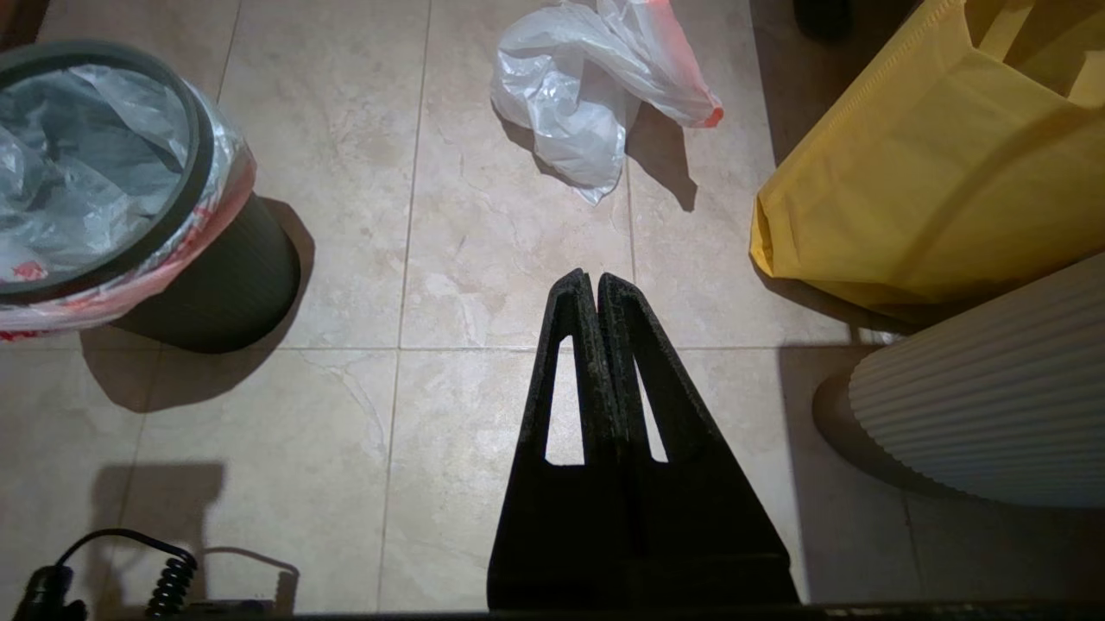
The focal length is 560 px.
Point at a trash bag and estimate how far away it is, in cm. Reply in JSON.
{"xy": [589, 61], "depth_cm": 69.8}
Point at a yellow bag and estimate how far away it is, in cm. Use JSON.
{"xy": [930, 203], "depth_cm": 50.2}
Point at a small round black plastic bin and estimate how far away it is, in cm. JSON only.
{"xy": [220, 307], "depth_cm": 60.7}
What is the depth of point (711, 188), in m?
0.78
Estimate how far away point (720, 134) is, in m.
0.80
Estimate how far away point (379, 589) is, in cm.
61.2
